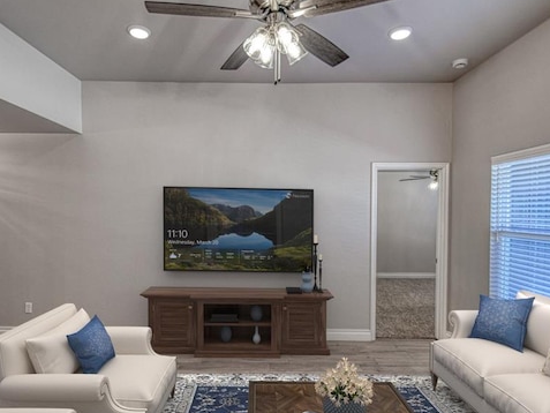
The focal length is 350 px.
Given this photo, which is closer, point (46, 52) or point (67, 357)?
point (67, 357)

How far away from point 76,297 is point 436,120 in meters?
4.82

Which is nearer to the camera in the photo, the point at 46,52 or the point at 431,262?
the point at 46,52

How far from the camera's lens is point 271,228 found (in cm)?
418

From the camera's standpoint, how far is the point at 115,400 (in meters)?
2.06

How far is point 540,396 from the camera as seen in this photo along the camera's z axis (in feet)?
6.97

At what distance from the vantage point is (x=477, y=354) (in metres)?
2.68

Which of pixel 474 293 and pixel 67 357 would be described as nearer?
pixel 67 357

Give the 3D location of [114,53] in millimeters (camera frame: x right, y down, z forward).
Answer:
(-1584, -1504, 3390)

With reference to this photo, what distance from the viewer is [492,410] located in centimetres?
239

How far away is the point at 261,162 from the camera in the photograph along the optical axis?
14.0 ft

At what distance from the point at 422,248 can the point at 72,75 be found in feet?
25.4

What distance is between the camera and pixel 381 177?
8461 mm

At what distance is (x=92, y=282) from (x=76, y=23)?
281 centimetres

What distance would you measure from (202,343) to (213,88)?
292 cm

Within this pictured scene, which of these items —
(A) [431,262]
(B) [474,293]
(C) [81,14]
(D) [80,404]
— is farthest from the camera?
(A) [431,262]

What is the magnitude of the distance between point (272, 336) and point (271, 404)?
1.66m

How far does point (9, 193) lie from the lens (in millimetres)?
4092

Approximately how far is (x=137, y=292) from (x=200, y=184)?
4.94 feet

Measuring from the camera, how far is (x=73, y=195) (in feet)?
13.5

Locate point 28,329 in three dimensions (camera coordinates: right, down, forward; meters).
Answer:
(-1.60, 0.79, 2.18)

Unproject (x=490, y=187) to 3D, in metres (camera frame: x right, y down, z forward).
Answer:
(2.16, -0.19, 3.75)

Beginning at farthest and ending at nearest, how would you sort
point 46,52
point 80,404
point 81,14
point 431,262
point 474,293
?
point 431,262
point 474,293
point 46,52
point 81,14
point 80,404
